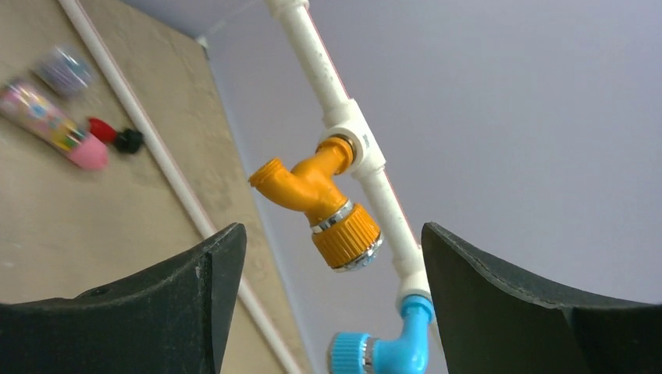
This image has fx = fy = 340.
Along the gripper's pointing direction, the orange faucet near (302, 188) lies ahead of the fingertips by 4 cm.
To center on the orange faucet near (302, 188), the arm must translate left.
